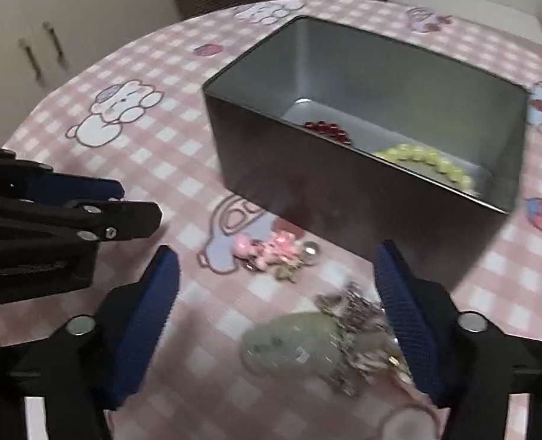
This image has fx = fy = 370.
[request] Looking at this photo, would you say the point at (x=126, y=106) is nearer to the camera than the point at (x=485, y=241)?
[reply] no
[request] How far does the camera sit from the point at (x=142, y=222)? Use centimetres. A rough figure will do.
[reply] 17cm
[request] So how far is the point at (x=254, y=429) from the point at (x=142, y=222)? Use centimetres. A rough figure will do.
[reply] 11cm
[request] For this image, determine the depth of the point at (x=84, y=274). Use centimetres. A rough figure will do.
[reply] 11cm
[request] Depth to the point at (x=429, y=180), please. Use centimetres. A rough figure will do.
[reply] 12cm
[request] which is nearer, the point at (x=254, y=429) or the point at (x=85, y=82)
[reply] the point at (x=254, y=429)
